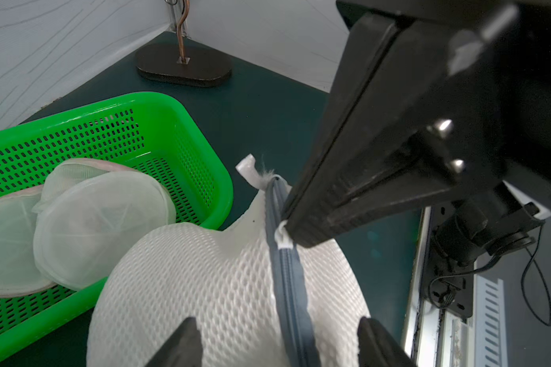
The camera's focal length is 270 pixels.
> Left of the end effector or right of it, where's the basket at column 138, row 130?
Left
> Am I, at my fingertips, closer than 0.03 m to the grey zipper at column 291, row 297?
Yes
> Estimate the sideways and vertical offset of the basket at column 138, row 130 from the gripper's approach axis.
Left by 233 mm and down by 38 mm
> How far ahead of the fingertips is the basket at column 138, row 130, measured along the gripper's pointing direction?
365 mm
